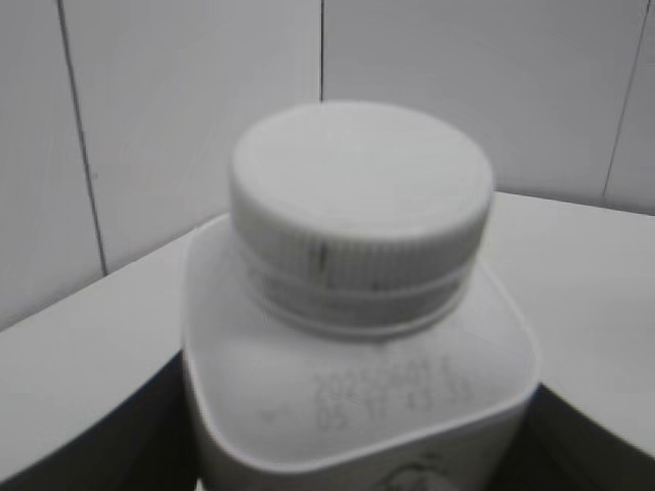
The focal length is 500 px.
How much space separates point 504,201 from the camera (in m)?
0.61

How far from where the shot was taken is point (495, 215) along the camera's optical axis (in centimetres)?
57.6

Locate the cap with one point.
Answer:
(360, 210)

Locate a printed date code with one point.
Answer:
(384,395)

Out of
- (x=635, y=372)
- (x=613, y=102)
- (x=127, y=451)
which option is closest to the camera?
(x=127, y=451)

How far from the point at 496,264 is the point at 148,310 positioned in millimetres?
308

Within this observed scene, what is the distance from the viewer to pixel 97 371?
1.071ft

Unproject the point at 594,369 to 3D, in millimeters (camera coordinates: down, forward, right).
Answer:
(94, 338, 177)

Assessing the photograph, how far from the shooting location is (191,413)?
100mm

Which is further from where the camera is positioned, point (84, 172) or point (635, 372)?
point (84, 172)

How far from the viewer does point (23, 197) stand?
0.40m

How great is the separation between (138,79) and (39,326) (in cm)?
23.1

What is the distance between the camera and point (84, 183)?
0.45m

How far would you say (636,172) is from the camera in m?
0.59

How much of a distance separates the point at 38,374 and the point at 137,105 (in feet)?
0.83

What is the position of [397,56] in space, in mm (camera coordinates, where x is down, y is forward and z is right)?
(-225, 661, 92)

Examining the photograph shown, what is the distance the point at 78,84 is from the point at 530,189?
52.6cm

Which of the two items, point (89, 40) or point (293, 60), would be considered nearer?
point (89, 40)

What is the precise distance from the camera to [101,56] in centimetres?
42.8
